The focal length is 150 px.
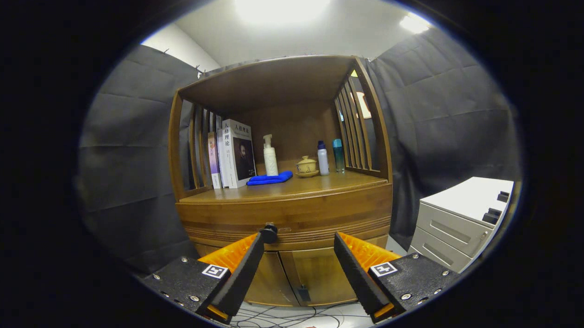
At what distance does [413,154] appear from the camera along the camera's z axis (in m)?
0.85

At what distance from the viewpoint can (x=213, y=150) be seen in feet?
1.62

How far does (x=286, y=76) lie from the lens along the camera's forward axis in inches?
15.29

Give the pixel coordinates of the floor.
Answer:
(284, 320)

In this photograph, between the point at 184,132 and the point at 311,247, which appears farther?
the point at 184,132

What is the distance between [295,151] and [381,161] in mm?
390

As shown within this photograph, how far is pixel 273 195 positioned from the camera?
299 millimetres

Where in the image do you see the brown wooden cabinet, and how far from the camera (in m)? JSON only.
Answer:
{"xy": [284, 216], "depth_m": 0.277}

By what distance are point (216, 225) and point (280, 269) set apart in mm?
193

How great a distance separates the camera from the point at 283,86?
1.510 ft

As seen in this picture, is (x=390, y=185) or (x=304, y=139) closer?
(x=390, y=185)

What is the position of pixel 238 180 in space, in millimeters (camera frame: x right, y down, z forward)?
(-179, 60, 480)

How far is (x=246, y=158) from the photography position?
559 mm

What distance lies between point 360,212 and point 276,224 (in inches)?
6.67

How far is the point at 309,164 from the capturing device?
1.682 feet

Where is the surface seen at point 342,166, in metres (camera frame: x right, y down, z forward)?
(0.186, 0.011, 0.543)

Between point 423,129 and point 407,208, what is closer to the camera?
point 423,129

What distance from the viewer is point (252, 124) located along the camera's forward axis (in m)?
0.65

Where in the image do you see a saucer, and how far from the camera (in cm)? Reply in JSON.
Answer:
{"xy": [308, 175], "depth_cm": 51.3}

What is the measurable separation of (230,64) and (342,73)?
161.4cm
